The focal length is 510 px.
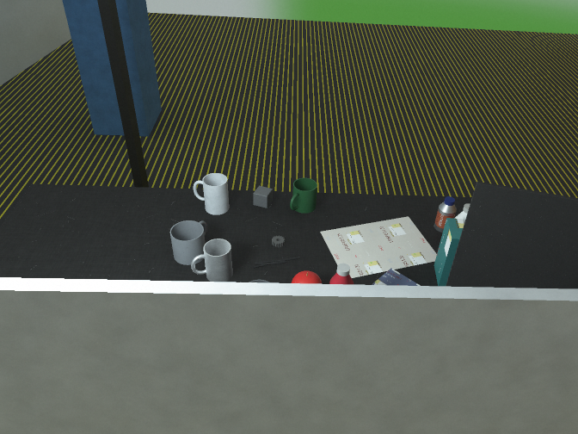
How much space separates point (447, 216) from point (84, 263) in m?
1.035

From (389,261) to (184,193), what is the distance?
0.695m

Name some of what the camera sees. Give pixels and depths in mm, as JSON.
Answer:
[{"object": "mug", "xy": [304, 198], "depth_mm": 1564}, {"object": "bottle", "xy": [445, 213], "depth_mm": 1495}]

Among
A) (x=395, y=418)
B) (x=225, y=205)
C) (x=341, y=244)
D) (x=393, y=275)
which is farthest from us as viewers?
(x=225, y=205)

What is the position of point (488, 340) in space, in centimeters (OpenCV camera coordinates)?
(25.9, 16.1, 64.7)

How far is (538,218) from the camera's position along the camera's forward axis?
3.126 feet

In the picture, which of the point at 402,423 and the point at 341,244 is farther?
the point at 341,244

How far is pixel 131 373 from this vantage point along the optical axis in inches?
27.42

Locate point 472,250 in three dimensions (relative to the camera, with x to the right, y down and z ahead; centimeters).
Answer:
(38.2, 6.9, 103.8)

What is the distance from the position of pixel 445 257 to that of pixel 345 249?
29.4 cm

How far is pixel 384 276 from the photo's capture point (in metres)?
1.367

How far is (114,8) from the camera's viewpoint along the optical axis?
7.214ft

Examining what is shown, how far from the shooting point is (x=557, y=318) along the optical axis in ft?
2.032

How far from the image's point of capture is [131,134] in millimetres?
2495

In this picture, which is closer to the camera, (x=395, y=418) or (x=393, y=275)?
(x=395, y=418)

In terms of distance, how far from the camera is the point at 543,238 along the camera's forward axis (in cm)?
97.7

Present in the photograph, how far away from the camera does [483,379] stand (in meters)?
0.700

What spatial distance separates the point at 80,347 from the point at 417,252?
40.34 inches
